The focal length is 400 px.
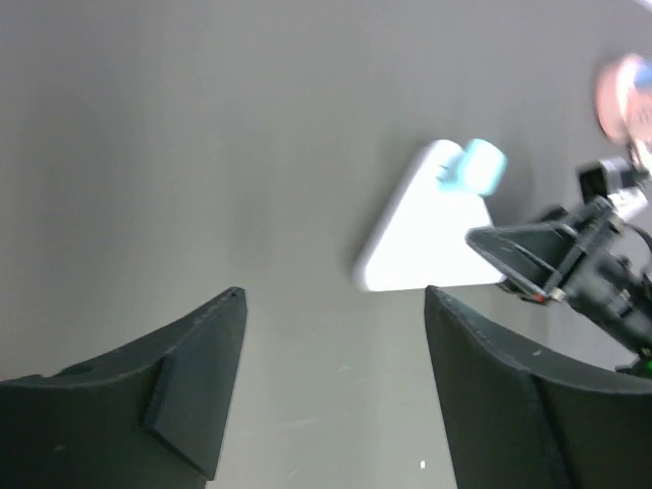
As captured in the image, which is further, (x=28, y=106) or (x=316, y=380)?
(x=316, y=380)

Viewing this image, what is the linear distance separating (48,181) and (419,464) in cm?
39.3

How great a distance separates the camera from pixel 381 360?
1.193 ft

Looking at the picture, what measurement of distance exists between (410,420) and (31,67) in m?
0.403

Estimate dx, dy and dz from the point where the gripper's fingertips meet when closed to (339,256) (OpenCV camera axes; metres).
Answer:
(0.006, -0.010, 0.190)

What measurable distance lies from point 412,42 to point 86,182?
302 millimetres

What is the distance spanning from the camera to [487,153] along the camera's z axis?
1.015 feet

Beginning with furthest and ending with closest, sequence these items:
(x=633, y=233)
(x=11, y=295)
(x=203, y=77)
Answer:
(x=633, y=233), (x=203, y=77), (x=11, y=295)

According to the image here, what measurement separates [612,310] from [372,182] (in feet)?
0.786

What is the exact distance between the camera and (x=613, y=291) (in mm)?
344

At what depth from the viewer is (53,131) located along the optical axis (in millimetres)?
241

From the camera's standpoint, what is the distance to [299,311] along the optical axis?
0.323m

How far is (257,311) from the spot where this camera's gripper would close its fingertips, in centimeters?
17.0

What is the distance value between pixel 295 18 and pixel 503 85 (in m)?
0.248

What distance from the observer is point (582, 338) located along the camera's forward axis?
52.0 cm

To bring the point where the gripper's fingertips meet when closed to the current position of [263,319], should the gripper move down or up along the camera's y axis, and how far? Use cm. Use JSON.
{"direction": "down", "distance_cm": 3.8}

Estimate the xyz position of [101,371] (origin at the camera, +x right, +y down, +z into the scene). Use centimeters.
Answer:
(-4.3, 2.3, 7.3)

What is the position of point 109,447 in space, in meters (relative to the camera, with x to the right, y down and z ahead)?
(-0.035, 0.032, 0.062)

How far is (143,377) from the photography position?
0.236 feet

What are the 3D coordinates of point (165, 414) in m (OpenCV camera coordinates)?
(-0.034, 0.035, 0.081)

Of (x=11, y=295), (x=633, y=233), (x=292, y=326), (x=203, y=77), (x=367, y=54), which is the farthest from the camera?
(x=633, y=233)

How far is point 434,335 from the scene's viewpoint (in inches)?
5.27

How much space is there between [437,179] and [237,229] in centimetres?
17.3

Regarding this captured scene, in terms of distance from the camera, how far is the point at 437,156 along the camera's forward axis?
34.4cm

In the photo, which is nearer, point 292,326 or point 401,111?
point 292,326

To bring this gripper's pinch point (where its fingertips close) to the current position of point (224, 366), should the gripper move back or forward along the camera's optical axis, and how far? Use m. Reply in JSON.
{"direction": "back", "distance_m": 0.028}

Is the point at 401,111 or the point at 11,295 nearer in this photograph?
the point at 11,295
